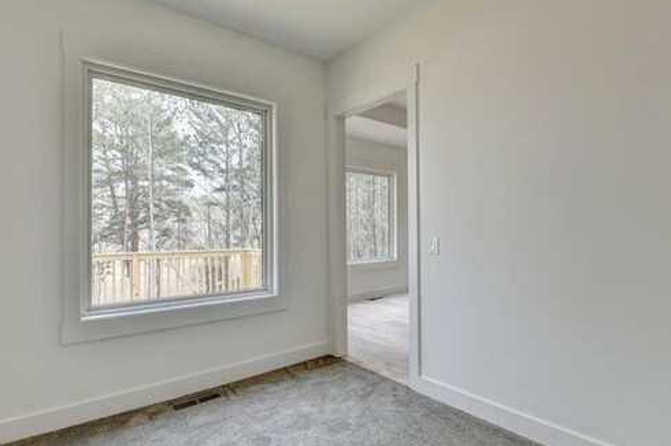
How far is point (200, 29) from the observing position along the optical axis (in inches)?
115

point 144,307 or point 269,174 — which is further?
point 269,174

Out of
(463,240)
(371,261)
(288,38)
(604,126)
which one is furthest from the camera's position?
(371,261)

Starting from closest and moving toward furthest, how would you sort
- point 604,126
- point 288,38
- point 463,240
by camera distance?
point 604,126, point 463,240, point 288,38

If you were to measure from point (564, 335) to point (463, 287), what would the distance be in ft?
2.10

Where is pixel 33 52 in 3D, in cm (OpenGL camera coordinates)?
(-173, 98, -230)

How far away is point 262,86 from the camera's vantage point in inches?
126

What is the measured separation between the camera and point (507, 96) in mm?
2180

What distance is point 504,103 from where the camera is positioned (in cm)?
219

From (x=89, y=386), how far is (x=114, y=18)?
236 centimetres

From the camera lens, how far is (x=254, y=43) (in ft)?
10.5

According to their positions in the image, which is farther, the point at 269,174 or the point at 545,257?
the point at 269,174

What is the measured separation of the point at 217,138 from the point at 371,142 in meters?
3.95

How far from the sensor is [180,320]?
2729mm

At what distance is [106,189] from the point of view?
2.57 m

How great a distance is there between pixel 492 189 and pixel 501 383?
3.81 ft

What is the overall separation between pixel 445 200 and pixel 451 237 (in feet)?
0.83

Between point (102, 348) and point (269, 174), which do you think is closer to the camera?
point (102, 348)

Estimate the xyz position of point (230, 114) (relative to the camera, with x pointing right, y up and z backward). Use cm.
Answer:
(-85, 89, -317)

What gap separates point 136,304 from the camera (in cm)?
266

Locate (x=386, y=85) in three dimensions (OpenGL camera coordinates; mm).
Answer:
(410, 1068, -2968)

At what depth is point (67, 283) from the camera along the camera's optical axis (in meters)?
2.34

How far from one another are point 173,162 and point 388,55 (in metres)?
1.82
